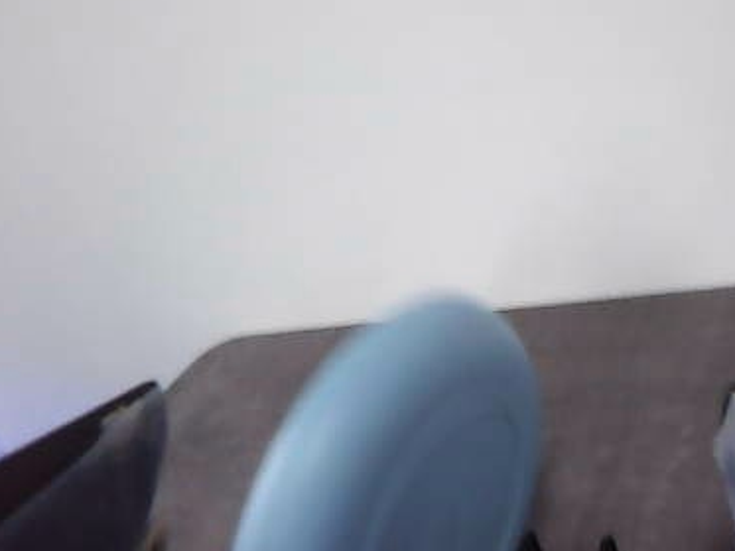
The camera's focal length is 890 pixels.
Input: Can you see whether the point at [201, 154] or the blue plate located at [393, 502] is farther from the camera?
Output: The point at [201, 154] is farther.
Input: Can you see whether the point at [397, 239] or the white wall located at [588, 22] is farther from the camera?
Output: The point at [397, 239] is farther.
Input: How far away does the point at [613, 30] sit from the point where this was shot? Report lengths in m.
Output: The camera is 0.759 metres from the point at [613, 30].
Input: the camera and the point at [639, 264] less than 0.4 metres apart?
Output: No.
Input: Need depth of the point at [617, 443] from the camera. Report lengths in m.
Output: Approximately 0.719 metres.
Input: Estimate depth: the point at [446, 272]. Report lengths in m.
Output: It's 0.998 metres away.
